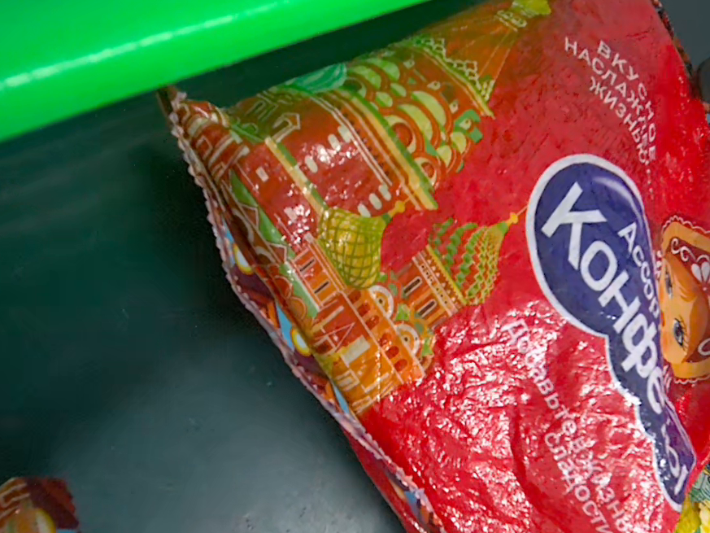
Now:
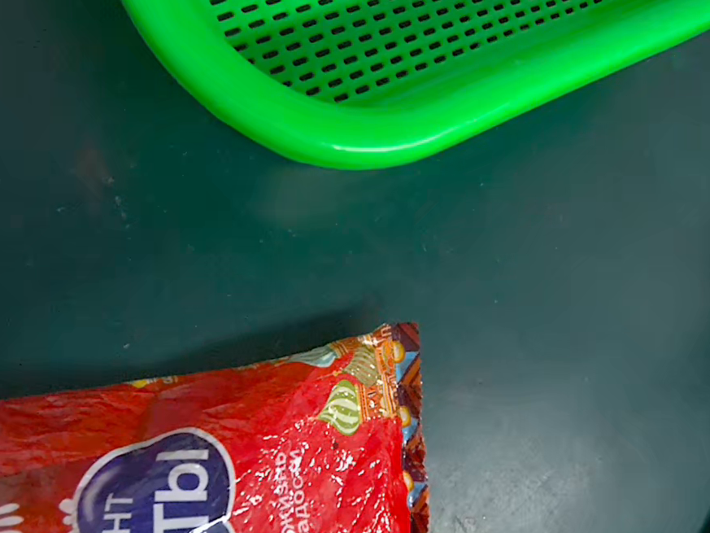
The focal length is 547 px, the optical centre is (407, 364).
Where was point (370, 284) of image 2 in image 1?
[9, 375]
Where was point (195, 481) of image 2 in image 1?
out of view
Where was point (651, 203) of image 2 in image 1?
hidden
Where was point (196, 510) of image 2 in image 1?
out of view
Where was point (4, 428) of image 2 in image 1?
out of view
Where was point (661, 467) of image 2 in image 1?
out of view
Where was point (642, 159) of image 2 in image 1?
hidden
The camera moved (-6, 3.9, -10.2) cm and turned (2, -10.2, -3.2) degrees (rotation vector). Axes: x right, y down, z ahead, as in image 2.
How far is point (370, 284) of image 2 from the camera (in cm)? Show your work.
Same point in image 1: (9, 375)
Lens distortion: small
Without the rotation = (9, 375) rotated by (-2, 10.2, 3.2) degrees = (141, 375)
Shift in x = 141 - 370 = -229 px
Pixels from centre = 141 - 407 = -266 px
Depth = (focal length * move right - pixels from centre * move ahead) / shift = (547 * (-6) - (-266) * (-10.2)) / (-229) = (-3282 - 2713.2) / (-229) = -5995.2 / (-229) = 26.2 cm
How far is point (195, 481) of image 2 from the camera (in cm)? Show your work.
Same point in image 1: out of view, so can't triangulate
Depth by eye: about 18.6 cm
